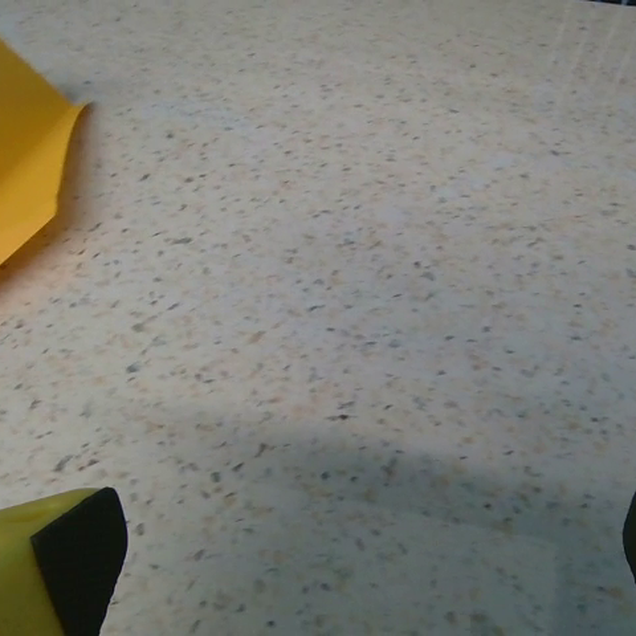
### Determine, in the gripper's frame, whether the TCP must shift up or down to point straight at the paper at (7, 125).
Up.

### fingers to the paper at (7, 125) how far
Approximately 23.9 centimeters.

